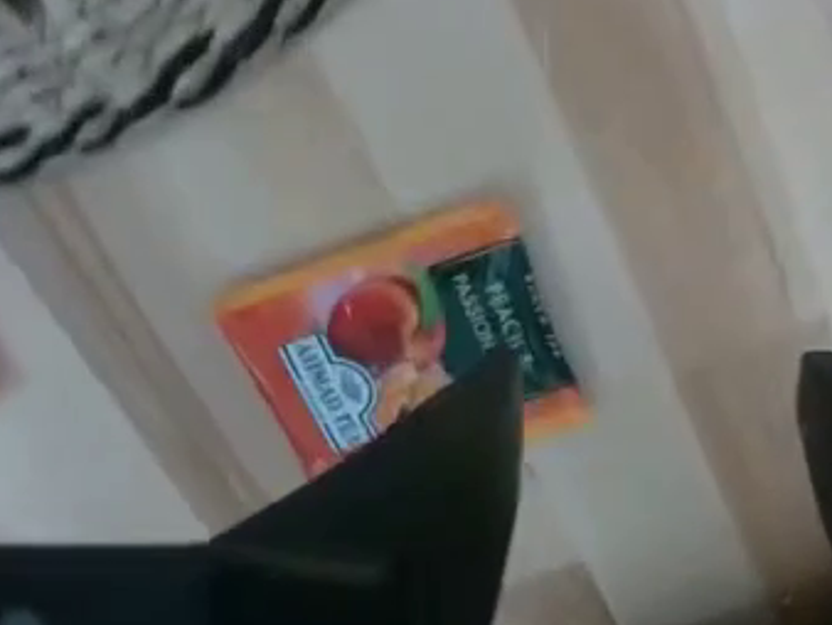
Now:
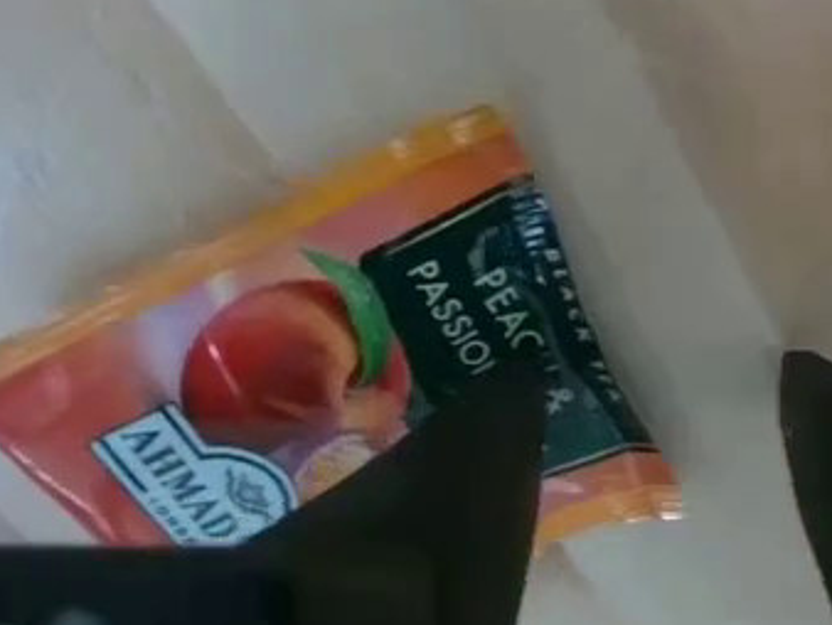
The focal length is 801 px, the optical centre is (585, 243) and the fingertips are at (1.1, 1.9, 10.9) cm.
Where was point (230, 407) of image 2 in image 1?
[351, 338]
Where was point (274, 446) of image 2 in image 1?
[370, 362]
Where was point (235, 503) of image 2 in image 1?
[343, 391]
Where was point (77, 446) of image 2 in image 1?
[270, 347]
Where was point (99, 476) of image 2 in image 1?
[277, 365]
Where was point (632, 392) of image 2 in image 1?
[567, 352]
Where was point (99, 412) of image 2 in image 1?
[284, 331]
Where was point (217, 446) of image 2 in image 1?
[341, 358]
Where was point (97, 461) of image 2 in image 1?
[278, 357]
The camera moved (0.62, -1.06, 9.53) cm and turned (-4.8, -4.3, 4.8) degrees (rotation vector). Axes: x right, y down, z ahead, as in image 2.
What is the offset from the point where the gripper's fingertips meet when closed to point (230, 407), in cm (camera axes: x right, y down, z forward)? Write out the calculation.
Same point in image 1: (351, 338)
Lens distortion: small
Corrected for the turn = (351, 338) rotated by (4.8, 4.3, -4.8) degrees = (422, 286)
Parallax in x = 422 - 230 = 192 px
Pixels from centre = 422 - 585 = -163 px
Depth = (focal length · move right - pixels from centre · move ahead) / parallax = (801 · 0.62 - (-163) · 9.53) / 192 = (496.62 - (-1553.39)) / 192 = 2050.01 / 192 = 10.7 cm
Right of the camera = (x - centre x) · depth / focal length = (230 - 585) · 10.7 / 801 = -4.7 cm
Down from the camera = (y - centre y) · depth / focal length = (407 - 243) · 10.7 / 801 = 2.2 cm
Offset = (right, down, depth) - fingertips = (-4.7, 2.2, 10.7) - (1.1, 1.9, 10.9) = (-5.8, 0.3, -0.2) cm
Would closing now pinch that exact spot? no
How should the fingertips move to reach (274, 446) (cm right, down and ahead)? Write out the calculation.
Same point in image 1: (370, 362)
Lens distortion: small
Corrected for the turn = (370, 362) rotated by (4.8, 4.3, -4.8) degrees = (443, 307)
Parallax in x = 443 - 274 = 169 px
Pixels from centre = 443 - 585 = -142 px
Depth = (focal length · move right - pixels from centre · move ahead) / parallax = (801 · 0.62 - (-142) · 9.53) / 169 = (496.62 - (-1353.26)) / 169 = 1849.88 / 169 = 10.9 cm
Right of the camera = (x - centre x) · depth / focal length = (274 - 585) · 10.9 / 801 = -4.2 cm
Down from the camera = (y - centre y) · depth / focal length = (446 - 243) · 10.9 / 801 = 2.8 cm
Offset = (right, down, depth) - fingertips = (-4.2, 2.8, 10.9) - (1.1, 1.9, 10.9) = (-5.3, 0.9, 0.0) cm
Would closing now pinch that exact spot? no
